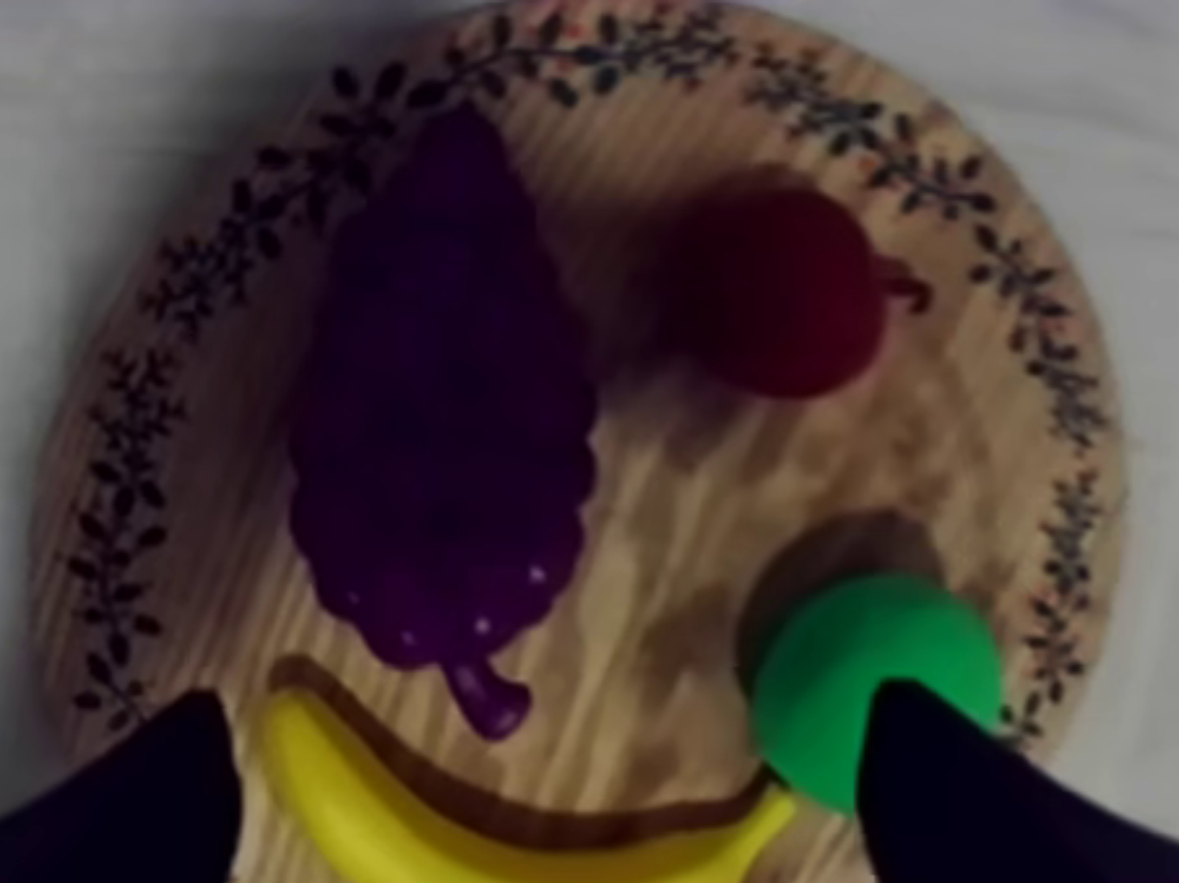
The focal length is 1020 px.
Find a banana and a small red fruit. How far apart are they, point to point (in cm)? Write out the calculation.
Banana: pixel (521, 866), depth ~ 24.8 cm
Small red fruit: pixel (782, 290), depth ~ 20.4 cm
Difference in the image plane ~ 14.9 cm
Depth difference = 24.8 - 20.4 = 4.4 cm
Distance = sqrt(difference in the image plane**2 + depth difference**2) = sqrt(14.9**2 + 4.4**2) = 15.5 cm
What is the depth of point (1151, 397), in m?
0.281
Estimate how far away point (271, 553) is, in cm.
22.8
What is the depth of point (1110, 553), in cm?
28.4
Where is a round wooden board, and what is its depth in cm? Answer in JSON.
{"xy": [651, 522], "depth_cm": 25.3}
